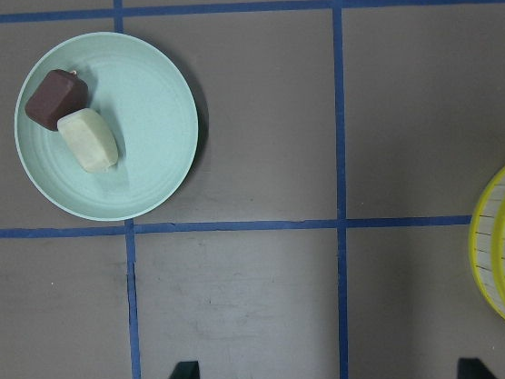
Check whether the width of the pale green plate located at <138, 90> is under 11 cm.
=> Nope
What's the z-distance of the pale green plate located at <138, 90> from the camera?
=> 18.4 in
